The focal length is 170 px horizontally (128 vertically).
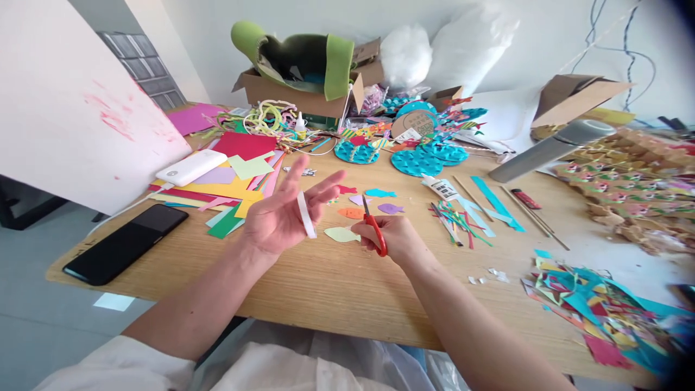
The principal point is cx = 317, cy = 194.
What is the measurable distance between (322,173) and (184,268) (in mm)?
383

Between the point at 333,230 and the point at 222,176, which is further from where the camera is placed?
the point at 222,176

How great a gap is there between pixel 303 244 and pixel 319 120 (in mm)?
605

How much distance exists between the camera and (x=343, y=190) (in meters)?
0.423

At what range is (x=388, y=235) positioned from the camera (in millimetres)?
228

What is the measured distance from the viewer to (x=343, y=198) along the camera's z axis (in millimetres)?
403

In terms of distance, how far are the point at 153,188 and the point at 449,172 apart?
30.17 inches

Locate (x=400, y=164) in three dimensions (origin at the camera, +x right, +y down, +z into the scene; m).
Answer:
(0.246, -0.117, 0.502)

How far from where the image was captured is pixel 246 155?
0.474m

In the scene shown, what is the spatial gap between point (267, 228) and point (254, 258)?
0.051 m

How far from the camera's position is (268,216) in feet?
0.613

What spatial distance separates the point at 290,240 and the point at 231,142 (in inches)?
18.31

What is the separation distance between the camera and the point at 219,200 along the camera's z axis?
0.366 meters

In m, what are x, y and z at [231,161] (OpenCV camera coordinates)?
(-0.232, -0.121, 0.460)

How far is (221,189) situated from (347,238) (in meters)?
0.309

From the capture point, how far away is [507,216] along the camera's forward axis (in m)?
0.407

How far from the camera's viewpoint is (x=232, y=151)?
1.588 feet

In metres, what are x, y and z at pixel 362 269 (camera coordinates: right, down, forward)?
(0.077, 0.170, 0.292)

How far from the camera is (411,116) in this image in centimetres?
58.3
